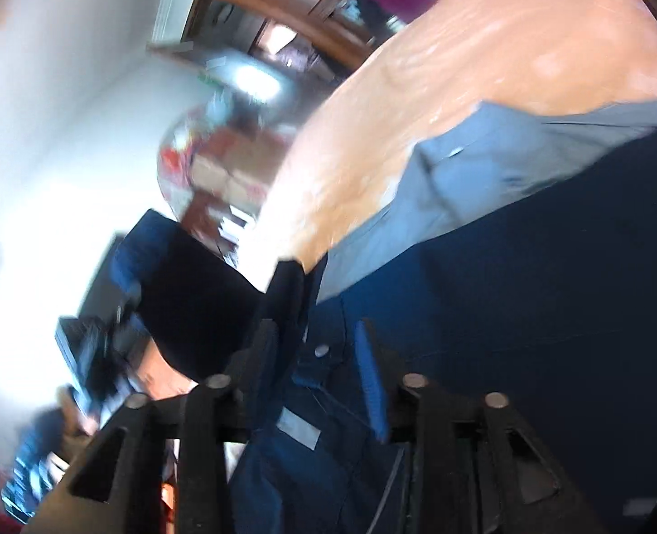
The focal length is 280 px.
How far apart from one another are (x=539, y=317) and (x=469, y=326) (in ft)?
0.156

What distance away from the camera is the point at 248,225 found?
5.364ft

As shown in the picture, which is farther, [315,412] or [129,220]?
[129,220]

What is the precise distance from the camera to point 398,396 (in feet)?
0.240

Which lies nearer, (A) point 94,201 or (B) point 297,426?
(B) point 297,426

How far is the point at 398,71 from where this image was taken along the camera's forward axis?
1.631 feet

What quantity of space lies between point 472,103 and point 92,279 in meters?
1.893

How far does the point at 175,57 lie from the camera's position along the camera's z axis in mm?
1595

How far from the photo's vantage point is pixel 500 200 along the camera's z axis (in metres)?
0.178

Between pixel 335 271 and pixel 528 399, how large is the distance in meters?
0.254

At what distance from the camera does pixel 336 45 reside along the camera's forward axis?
1431mm

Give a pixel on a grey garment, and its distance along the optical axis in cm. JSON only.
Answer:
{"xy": [499, 177], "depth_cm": 18.5}

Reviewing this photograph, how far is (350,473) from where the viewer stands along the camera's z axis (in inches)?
6.52

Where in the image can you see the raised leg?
(182, 299)

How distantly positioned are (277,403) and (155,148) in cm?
202.0

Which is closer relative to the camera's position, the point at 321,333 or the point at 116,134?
the point at 321,333

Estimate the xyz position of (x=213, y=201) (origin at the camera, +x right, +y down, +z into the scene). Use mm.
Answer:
(-741, -424, 1661)

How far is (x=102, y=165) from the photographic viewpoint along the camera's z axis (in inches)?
54.43

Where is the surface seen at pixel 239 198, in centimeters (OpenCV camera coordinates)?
(-53.5, -41.6, 160.2)
